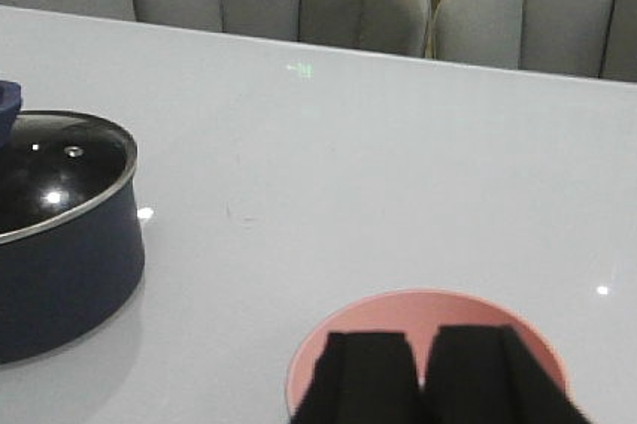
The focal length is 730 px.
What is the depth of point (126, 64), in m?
0.86
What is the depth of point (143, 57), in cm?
88.5
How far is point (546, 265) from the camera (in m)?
0.53
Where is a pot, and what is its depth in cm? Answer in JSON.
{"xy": [36, 227], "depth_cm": 39.7}
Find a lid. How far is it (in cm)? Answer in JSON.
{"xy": [6, 187], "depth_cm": 42.2}
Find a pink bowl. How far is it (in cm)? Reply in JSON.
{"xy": [413, 312], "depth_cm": 40.7}
